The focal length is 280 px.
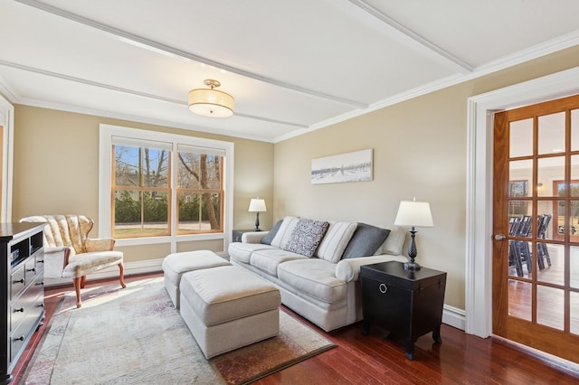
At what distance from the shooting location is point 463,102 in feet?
8.80

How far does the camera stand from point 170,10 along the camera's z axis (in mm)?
1814

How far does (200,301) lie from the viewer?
2.17 metres

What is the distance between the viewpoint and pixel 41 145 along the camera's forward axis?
12.1 ft

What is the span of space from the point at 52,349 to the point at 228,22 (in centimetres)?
281

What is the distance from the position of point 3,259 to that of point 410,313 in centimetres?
280

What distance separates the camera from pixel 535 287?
7.62 feet

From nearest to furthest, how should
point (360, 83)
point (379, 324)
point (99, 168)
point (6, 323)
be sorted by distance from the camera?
1. point (6, 323)
2. point (379, 324)
3. point (360, 83)
4. point (99, 168)

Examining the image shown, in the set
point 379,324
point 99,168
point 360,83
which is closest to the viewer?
point 379,324

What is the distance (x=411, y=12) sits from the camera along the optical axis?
5.93ft

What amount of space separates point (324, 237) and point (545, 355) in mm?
2231

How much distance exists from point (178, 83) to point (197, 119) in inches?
58.4

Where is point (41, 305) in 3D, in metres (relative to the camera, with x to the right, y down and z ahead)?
(-2.34, 1.07, 2.63)

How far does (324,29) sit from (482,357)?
2.78 meters

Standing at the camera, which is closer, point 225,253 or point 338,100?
point 338,100

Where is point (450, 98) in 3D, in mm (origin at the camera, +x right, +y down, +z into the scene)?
(1608, -941, 2787)

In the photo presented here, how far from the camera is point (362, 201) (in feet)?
12.2

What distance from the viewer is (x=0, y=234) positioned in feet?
5.99

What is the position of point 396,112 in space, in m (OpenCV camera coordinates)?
(1.27, -0.95, 3.32)

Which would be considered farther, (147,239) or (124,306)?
(147,239)

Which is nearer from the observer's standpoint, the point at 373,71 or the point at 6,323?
the point at 6,323

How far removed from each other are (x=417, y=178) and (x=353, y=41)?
1648 mm

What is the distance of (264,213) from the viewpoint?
559 cm
